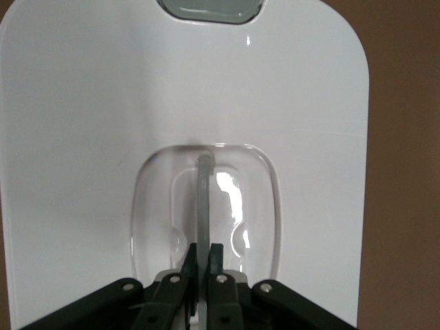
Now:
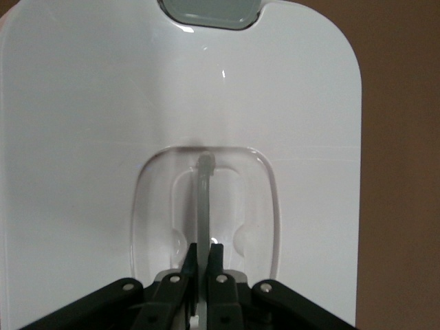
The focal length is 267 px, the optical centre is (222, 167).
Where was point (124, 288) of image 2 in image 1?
on the gripper
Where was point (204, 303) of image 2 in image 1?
on the gripper
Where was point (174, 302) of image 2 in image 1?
on the gripper
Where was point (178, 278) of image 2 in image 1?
on the gripper
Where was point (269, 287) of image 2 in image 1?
on the gripper
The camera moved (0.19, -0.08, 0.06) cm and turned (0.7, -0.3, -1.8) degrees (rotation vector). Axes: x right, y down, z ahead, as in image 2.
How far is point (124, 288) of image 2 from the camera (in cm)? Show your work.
Match in image 1: it moves with the camera, so can't triangulate
Estimated depth: about 10.9 cm
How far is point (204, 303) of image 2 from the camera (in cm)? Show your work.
Match in image 1: it moves with the camera, so can't triangulate
Estimated depth: about 13.0 cm
